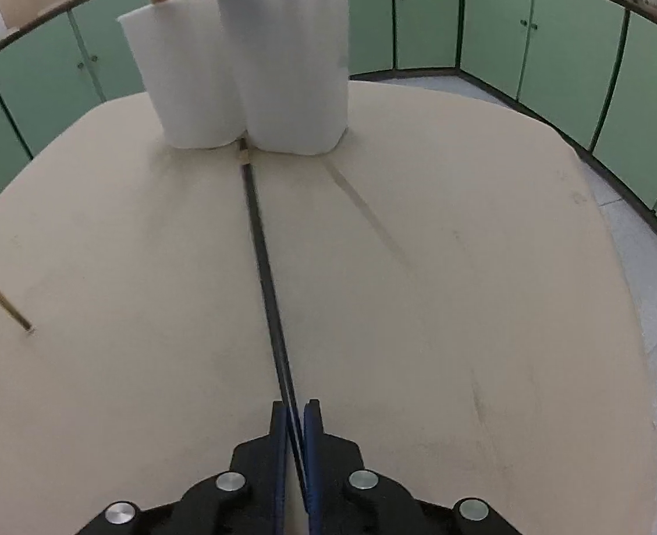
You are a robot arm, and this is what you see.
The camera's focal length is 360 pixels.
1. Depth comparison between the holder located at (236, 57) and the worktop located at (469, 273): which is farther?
The holder.
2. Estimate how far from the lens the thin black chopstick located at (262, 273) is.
16.3 cm.
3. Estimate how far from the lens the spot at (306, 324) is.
14.7 cm.
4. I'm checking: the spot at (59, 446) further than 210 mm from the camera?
No.
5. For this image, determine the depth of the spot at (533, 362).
13.0 cm.
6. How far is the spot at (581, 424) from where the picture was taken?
10.9 cm.
